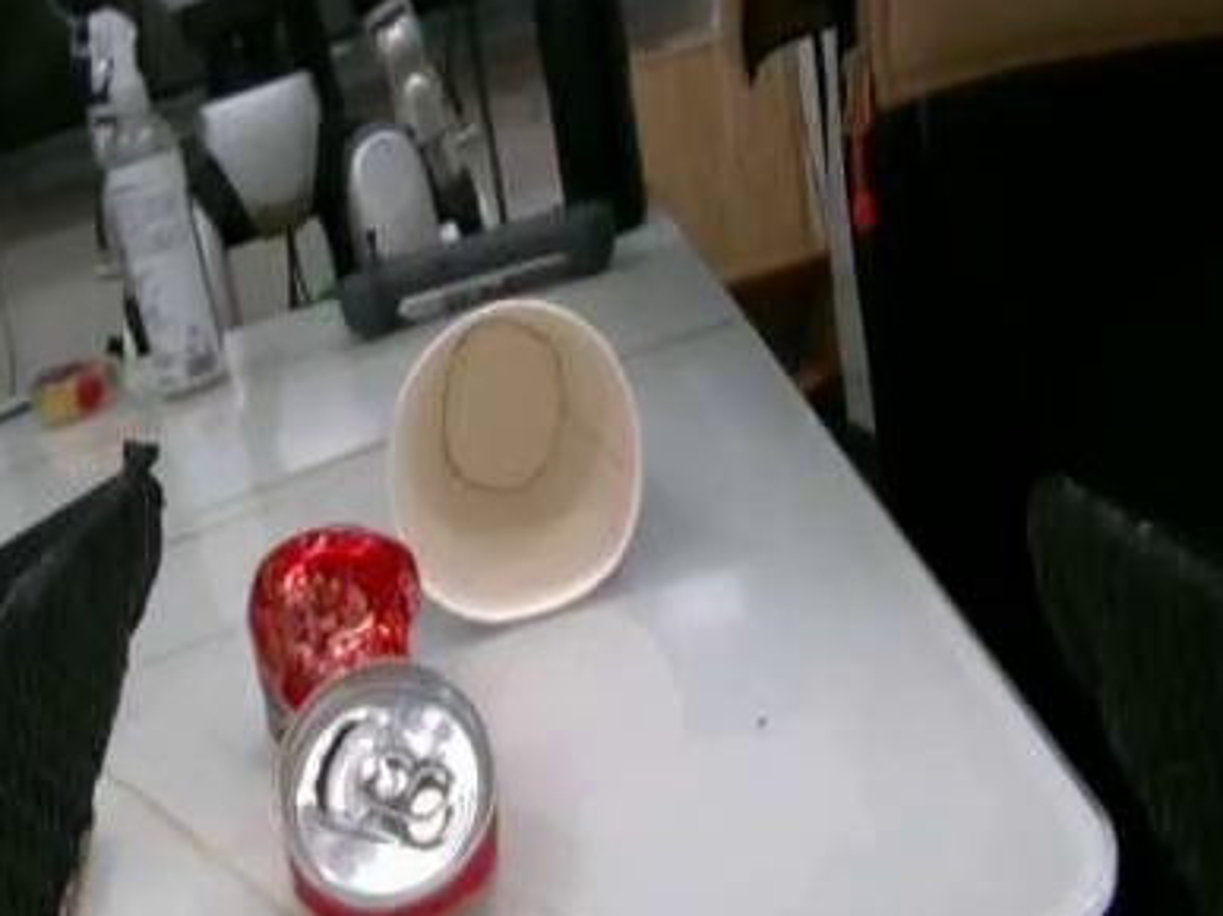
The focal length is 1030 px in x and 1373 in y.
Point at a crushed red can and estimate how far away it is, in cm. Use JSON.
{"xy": [387, 769], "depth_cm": 23.6}
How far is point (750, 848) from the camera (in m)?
0.228
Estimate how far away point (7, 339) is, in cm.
268.4
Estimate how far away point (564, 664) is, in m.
0.313
